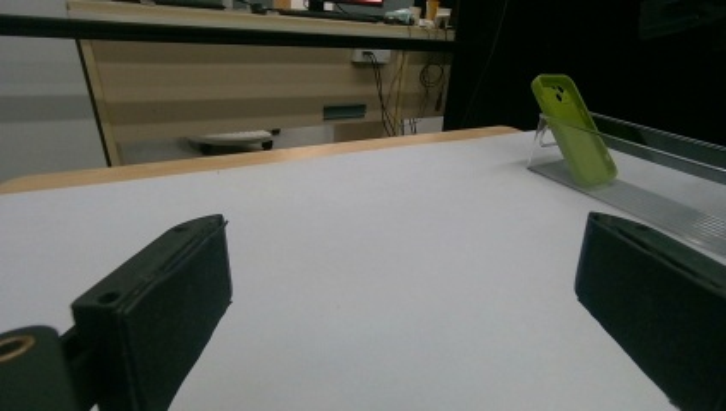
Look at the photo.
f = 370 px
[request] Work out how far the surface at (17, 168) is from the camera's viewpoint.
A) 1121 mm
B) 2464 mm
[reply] A) 1121 mm
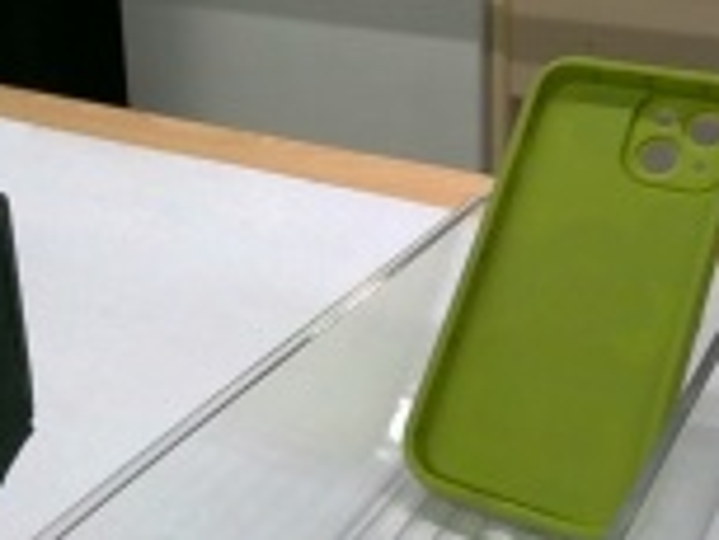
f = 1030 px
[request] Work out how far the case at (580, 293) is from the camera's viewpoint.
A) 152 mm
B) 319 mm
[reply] B) 319 mm
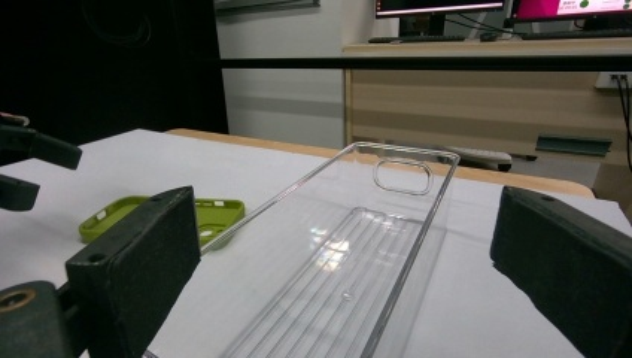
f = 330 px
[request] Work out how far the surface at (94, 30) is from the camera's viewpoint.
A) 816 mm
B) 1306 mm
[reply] B) 1306 mm
